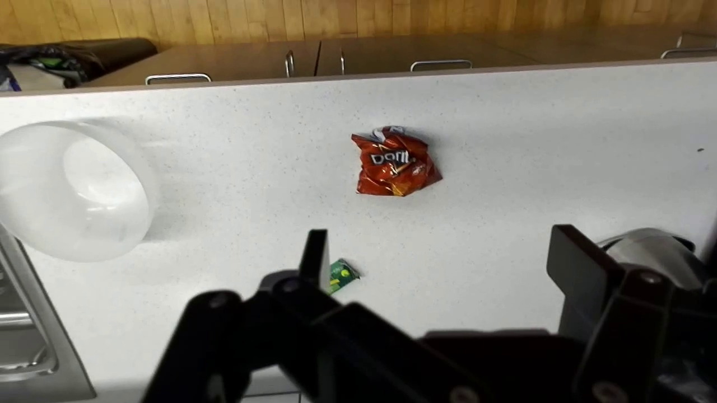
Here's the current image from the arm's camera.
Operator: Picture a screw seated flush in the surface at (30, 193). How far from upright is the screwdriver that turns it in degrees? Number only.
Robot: 69
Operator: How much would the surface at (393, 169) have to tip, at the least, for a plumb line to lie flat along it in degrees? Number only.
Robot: 65
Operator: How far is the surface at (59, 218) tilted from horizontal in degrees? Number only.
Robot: 67
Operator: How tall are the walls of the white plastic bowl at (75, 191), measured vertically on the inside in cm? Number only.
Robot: 9
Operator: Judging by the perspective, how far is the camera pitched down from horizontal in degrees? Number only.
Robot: 62
